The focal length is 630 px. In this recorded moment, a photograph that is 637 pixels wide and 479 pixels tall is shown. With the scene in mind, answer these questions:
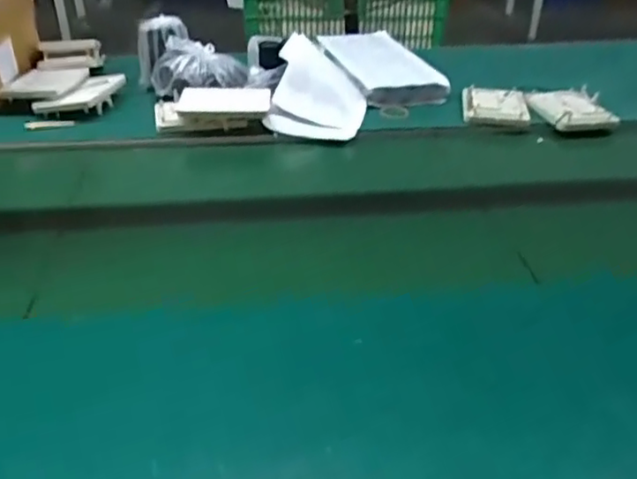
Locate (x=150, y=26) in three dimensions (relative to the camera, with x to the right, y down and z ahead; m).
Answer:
(-0.282, -0.358, 1.049)

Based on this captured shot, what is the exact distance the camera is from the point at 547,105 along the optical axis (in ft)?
3.385

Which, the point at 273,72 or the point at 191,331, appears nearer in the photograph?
the point at 191,331

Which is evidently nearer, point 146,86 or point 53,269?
point 53,269

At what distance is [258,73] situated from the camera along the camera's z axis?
1019mm

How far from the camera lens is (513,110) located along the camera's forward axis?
98.6 centimetres

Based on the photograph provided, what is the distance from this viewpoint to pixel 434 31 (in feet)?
6.660

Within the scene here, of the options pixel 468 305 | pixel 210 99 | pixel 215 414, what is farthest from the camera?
pixel 210 99

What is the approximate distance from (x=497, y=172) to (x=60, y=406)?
0.697 metres

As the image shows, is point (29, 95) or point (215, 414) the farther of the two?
point (29, 95)

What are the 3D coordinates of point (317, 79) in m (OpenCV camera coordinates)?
(-0.002, -0.253, 0.992)

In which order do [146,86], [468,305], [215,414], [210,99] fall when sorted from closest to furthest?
[468,305] < [215,414] < [210,99] < [146,86]

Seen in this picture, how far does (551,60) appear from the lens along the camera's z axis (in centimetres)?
137.0

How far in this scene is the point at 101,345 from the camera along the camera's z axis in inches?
27.13

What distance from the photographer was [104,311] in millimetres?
706

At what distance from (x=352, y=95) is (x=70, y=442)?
654mm

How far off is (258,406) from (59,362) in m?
0.218

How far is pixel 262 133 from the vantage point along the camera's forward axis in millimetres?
937

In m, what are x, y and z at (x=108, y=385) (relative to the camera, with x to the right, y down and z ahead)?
(-0.228, 0.158, 0.677)

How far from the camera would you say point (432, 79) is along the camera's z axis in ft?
3.346

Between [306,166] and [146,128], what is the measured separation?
0.263 meters

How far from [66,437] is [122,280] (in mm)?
179

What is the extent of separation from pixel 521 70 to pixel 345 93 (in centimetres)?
59.8
